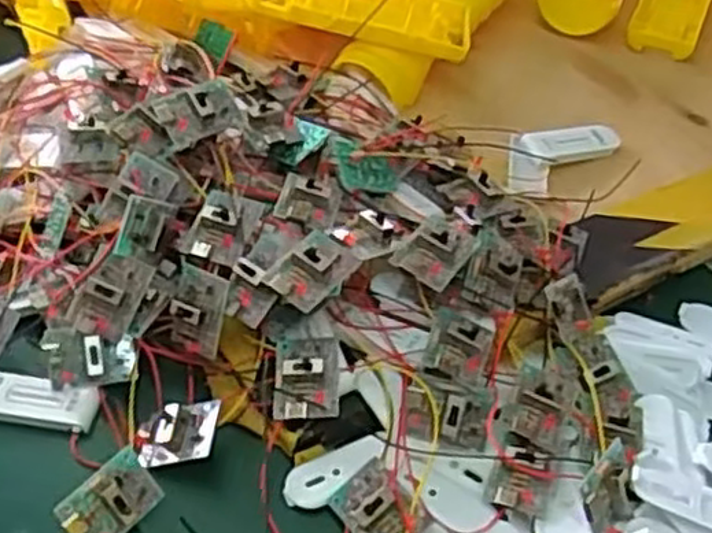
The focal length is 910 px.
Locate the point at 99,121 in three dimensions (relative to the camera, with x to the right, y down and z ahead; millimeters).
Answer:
(-120, -68, 431)

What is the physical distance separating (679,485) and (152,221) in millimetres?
238

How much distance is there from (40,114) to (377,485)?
10.04 inches

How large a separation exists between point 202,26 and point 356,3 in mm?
89

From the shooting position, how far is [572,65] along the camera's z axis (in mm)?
550

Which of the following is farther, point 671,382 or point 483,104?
point 483,104

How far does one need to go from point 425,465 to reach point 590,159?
0.20m

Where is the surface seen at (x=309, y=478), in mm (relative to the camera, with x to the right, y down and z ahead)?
(-18, 84, 362)

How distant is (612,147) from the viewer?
1.592 feet

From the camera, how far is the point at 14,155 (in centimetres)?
45.8

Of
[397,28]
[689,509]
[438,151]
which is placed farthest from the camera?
[397,28]

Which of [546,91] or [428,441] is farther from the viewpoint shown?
[546,91]

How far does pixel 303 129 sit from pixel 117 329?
12.8 centimetres

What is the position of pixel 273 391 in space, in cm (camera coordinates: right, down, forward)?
(-3.3, 5.0, 36.6)

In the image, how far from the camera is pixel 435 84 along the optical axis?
541 mm

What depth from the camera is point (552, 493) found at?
0.35 meters

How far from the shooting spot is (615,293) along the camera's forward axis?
418 mm

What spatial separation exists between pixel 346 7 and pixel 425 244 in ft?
0.64

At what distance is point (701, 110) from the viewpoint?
0.52 metres

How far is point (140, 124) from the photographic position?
434 millimetres

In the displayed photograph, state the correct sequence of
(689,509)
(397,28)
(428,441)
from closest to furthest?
(689,509) → (428,441) → (397,28)

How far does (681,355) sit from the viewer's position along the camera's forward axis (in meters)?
0.39

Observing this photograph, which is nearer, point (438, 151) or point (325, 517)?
point (325, 517)
